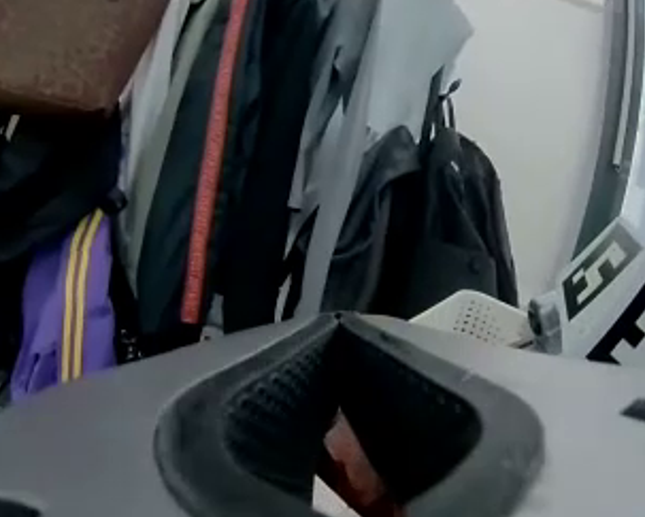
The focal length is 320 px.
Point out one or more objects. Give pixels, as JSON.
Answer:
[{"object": "brown bag", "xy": [39, 15]}]

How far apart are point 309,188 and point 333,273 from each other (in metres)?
0.18

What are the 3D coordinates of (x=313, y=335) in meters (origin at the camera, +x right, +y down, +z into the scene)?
(-0.003, 0.025, 0.106)

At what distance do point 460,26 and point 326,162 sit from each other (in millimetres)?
436

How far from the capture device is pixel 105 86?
13.32 inches

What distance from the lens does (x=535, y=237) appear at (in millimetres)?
1093

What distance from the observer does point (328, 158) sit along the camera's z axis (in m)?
0.49

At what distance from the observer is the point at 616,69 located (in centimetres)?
79.1

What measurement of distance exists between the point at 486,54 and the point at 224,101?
3.328 ft

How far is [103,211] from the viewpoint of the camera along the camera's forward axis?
485 millimetres

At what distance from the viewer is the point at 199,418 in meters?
0.07

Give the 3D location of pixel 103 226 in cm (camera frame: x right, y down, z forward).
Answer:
(-36.9, -3.5, 49.1)

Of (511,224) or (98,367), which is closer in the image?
(98,367)

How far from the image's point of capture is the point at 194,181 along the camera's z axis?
471mm

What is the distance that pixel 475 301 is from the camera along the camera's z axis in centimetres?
43.5

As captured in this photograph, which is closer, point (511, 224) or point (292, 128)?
point (292, 128)

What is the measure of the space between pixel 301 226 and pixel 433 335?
0.45m

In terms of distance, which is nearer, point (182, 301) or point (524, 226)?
point (182, 301)
